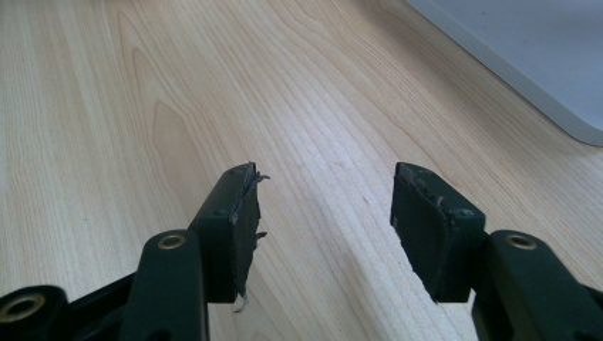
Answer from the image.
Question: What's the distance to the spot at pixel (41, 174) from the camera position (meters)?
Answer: About 0.193 m.

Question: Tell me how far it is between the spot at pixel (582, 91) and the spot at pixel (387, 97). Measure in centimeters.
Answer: That's roughly 10.7 cm.

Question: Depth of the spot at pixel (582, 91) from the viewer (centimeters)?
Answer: It's 17.5 cm away.

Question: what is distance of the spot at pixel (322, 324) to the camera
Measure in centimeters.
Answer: I'd estimate 14.5 cm.

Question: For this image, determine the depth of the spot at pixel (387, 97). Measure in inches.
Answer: I'd say 7.8 in.

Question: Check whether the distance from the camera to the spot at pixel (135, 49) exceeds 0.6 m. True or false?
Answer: False.

